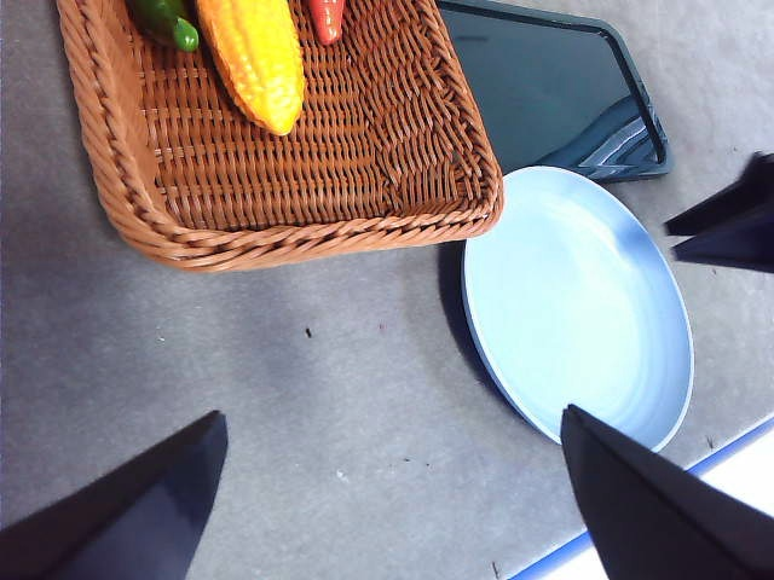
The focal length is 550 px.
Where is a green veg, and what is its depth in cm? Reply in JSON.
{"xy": [163, 18], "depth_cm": 25.7}
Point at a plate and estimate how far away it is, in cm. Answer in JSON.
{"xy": [581, 303], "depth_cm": 39.8}
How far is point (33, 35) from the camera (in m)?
0.268
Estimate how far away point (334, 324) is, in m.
0.297
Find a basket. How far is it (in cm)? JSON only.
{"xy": [302, 237], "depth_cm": 22.9}
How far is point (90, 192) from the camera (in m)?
0.257
